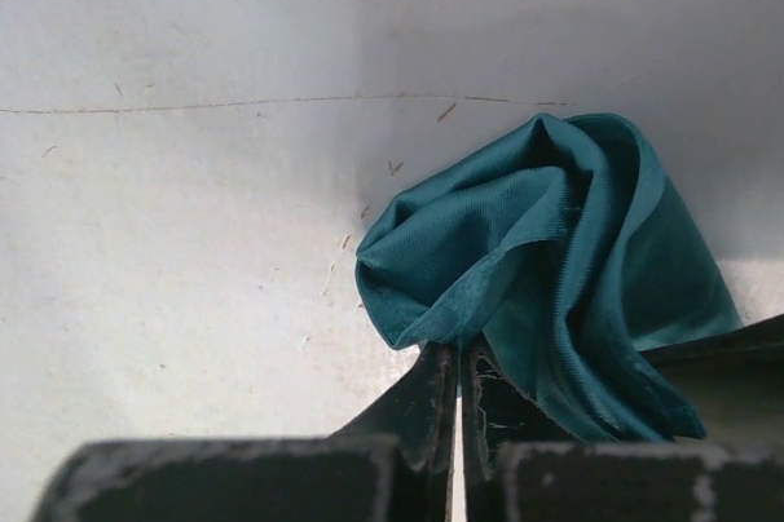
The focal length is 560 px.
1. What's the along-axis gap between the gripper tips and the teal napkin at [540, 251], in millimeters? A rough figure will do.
7 millimetres
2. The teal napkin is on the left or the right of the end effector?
Right
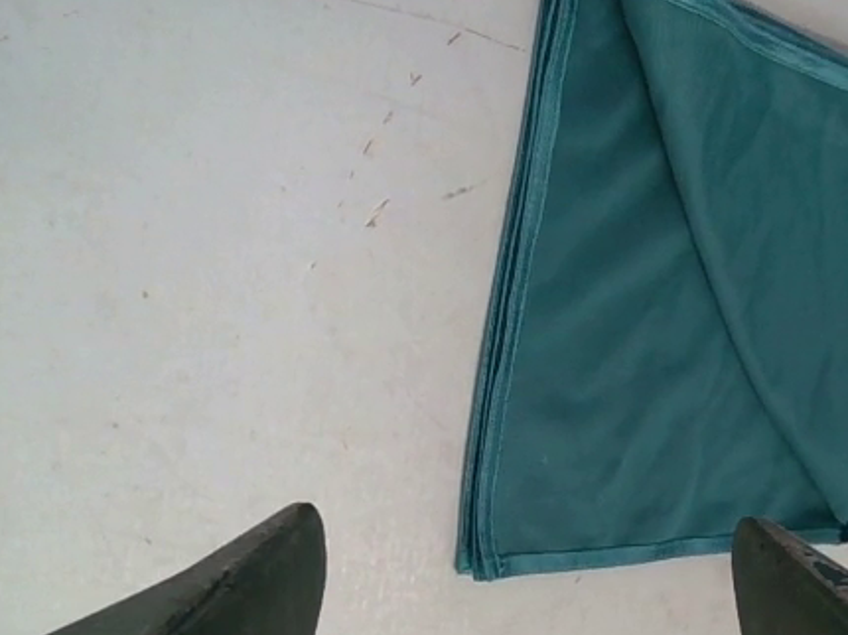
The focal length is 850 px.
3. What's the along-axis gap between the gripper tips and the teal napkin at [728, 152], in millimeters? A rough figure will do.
233 millimetres
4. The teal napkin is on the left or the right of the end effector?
Right
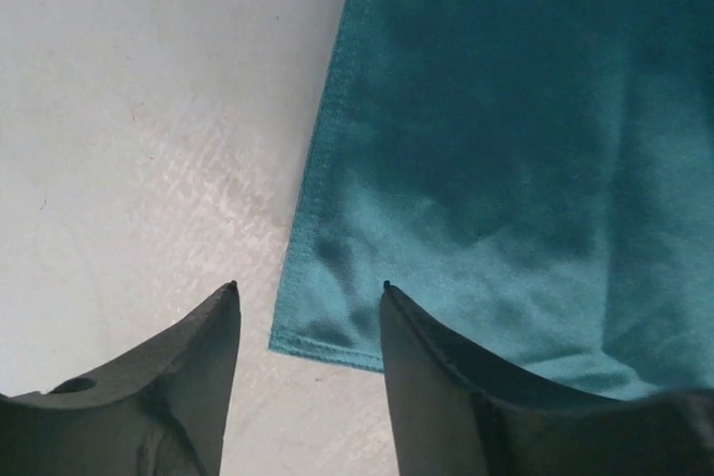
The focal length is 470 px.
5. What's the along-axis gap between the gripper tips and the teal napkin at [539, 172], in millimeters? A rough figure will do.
31 millimetres
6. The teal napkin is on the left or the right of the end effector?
Right
